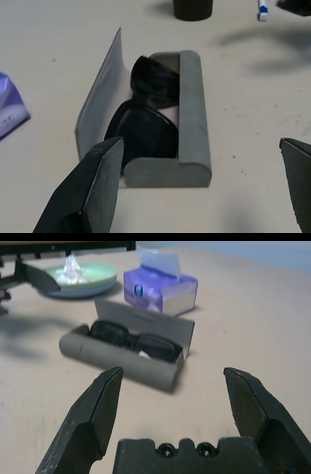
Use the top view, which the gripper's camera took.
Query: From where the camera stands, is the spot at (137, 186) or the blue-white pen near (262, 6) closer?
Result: the spot at (137, 186)
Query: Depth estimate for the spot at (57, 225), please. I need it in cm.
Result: 7.2cm
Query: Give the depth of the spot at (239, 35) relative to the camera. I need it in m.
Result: 0.352m
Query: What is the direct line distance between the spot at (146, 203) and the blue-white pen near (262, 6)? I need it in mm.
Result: 354mm
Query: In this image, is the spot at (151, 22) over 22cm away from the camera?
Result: yep
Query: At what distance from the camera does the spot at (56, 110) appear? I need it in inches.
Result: 10.3in
